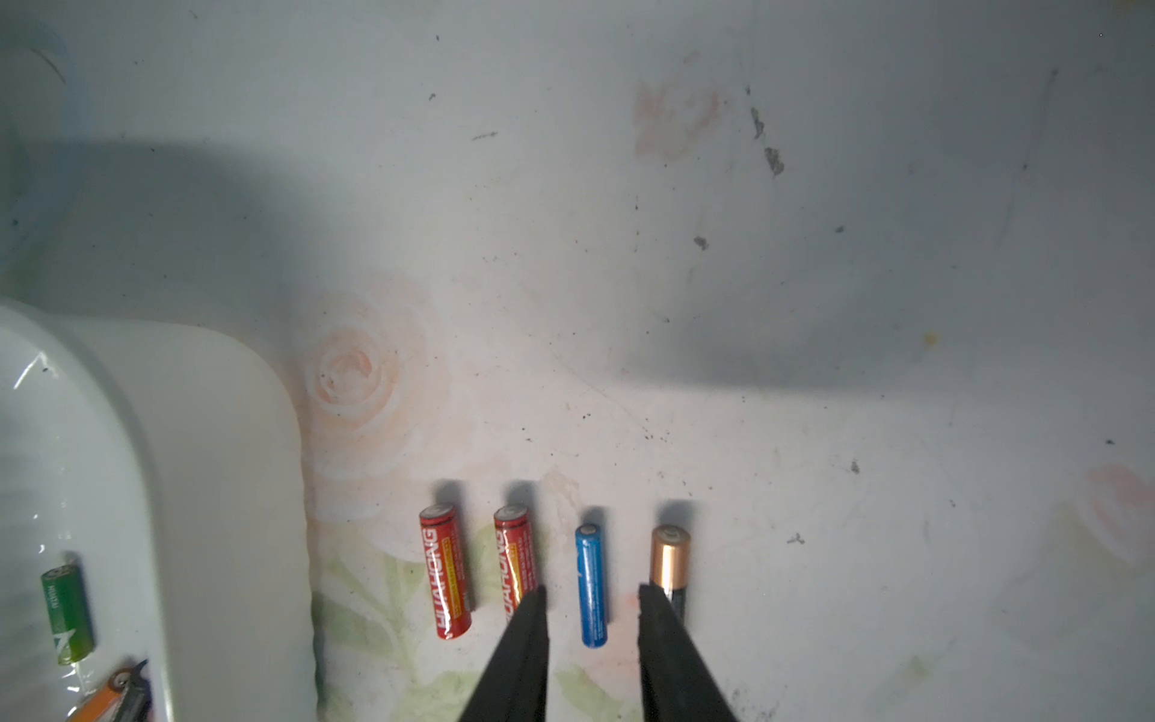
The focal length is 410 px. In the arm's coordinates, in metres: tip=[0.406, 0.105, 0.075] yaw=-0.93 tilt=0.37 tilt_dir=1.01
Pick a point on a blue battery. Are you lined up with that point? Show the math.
Blue battery: at (591, 564)
Where the gripper would land: (603, 489)
Error right in the picture ≈ -0.004 m
Error up in the picture ≈ -0.025 m
Picture right, in the arm's axes = (cos(yaw), sin(yaw)) = (cos(-0.93), sin(-0.93)) = (0.598, -0.802)
Picture up, in the arm's axes = (-sin(yaw), cos(yaw)) = (0.802, 0.598)
Move = error right × picture right + error up × picture up = -0.004 × (0.598, -0.802) + (-0.025) × (0.802, 0.598) = (-0.022, -0.012) m
New position = tip + move = (0.406, 0.105) + (-0.022, -0.012) = (0.384, 0.093) m
Length of the move = √((-0.022)² + (-0.012)²) = 0.025 m
Lined up (within 0.02 m)? 0.025 ≥ 0.02, so no
